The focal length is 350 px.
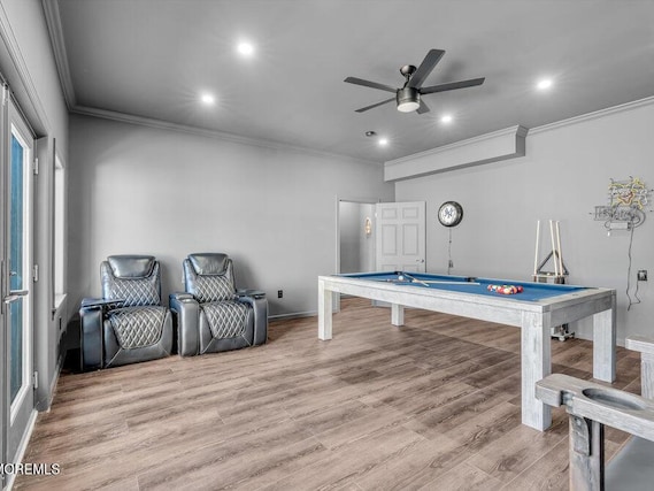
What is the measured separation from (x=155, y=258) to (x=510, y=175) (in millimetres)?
5013

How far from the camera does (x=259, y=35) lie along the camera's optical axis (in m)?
2.62

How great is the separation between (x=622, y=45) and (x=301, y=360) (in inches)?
150

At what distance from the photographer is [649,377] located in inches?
58.2

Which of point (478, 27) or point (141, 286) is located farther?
point (141, 286)

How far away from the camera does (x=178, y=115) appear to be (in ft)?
13.8

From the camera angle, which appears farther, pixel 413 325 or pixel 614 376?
pixel 413 325

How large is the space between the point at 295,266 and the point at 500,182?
3.34 meters

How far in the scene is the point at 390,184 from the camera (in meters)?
6.97

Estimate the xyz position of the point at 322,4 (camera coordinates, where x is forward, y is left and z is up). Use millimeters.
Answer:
(2303, 33, 1580)

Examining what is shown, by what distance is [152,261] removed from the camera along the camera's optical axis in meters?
4.06

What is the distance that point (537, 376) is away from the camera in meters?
2.42

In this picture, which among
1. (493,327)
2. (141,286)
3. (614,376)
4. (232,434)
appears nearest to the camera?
(232,434)

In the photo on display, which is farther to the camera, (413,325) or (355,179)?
(355,179)

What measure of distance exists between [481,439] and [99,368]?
3253 mm

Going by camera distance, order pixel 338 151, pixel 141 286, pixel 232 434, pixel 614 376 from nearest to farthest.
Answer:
1. pixel 232 434
2. pixel 614 376
3. pixel 141 286
4. pixel 338 151

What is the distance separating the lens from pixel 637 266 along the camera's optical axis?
4.05 metres

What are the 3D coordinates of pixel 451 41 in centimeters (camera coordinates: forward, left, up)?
(276, -95, 157)

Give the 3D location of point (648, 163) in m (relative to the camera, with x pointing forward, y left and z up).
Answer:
(4.00, -3.52, 0.89)

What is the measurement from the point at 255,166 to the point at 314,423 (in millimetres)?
3890

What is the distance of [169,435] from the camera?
2.14m

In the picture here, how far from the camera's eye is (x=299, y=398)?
2676 mm

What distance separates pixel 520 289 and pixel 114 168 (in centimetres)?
454
